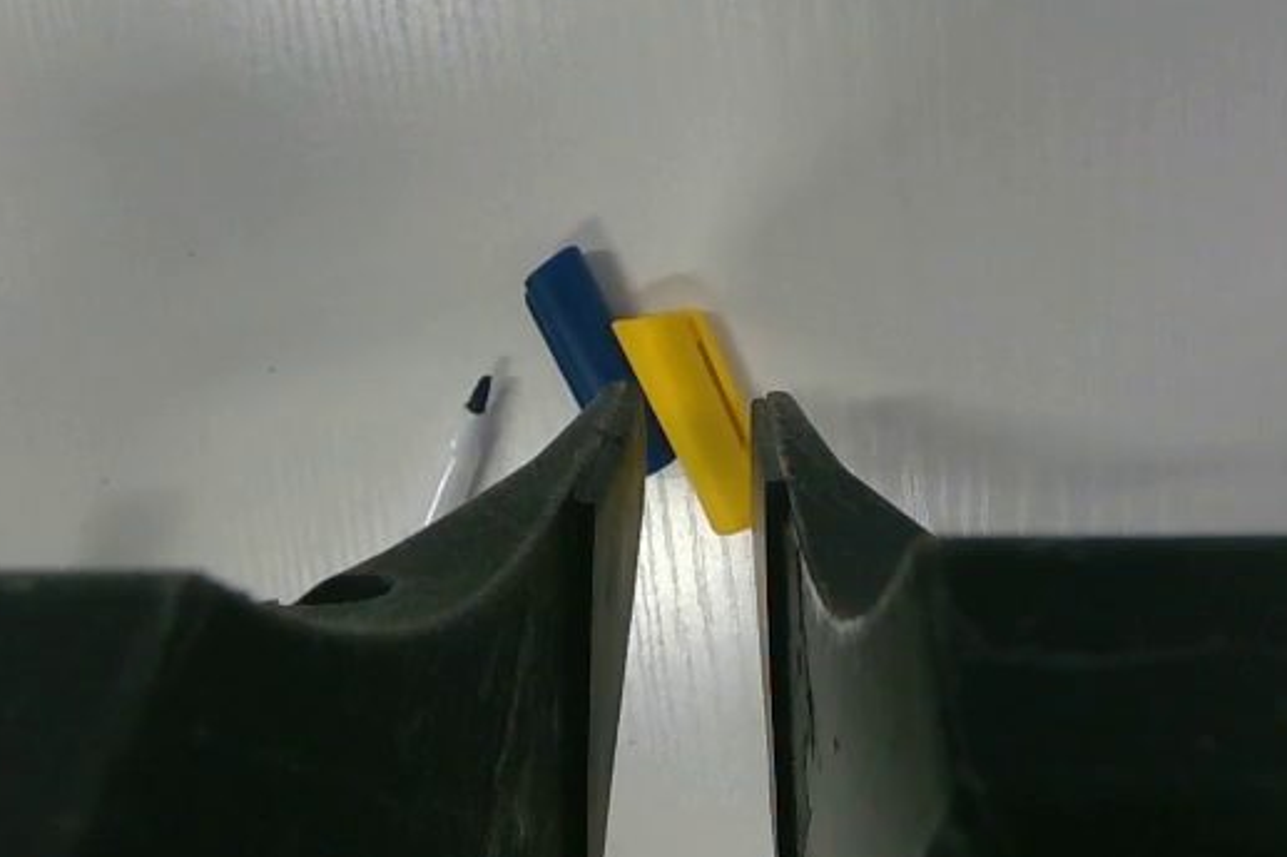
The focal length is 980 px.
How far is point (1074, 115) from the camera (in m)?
0.15
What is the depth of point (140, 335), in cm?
19.8
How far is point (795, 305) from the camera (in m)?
0.17
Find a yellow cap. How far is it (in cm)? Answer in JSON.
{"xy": [670, 347], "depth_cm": 16.3}
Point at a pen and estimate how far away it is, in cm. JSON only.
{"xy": [459, 477], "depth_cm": 18.8}
